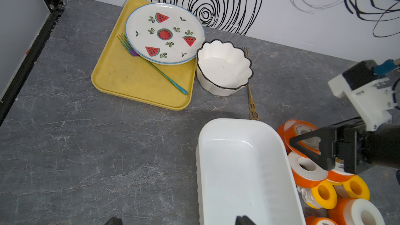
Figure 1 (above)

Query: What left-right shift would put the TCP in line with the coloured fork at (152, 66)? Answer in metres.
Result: left: 0.063 metres
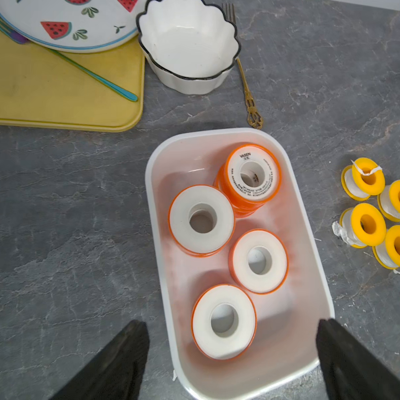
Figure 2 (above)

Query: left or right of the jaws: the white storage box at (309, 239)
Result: right
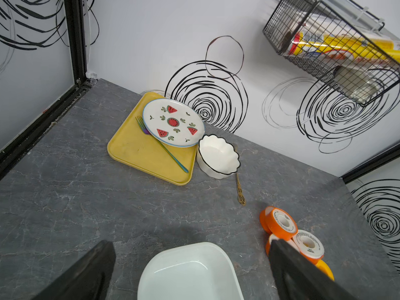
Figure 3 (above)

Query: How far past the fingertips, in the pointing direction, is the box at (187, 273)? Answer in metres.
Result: 0.127 metres
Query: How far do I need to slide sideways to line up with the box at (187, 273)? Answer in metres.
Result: left: 0.008 metres
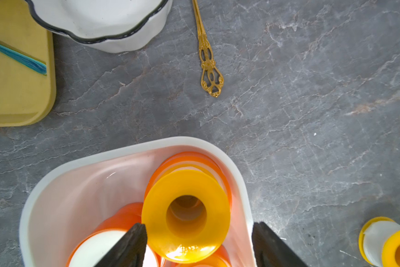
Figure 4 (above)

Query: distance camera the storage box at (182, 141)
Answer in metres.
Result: 0.113 metres
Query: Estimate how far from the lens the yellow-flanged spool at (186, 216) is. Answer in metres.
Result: 0.116 metres
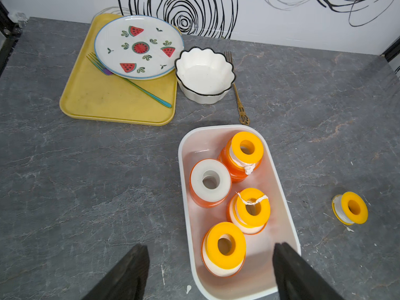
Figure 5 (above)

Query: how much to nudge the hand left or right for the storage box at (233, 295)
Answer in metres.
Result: right: 0.031 metres
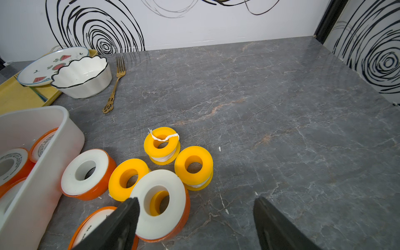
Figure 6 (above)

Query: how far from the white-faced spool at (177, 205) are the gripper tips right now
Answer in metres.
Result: 0.073 metres
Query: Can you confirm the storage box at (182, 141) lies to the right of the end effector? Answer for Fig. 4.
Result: no
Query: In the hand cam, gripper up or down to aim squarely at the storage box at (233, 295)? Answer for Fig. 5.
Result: down
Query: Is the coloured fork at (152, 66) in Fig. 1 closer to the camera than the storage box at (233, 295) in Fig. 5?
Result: no
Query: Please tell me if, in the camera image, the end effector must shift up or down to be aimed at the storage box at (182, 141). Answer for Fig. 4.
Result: up
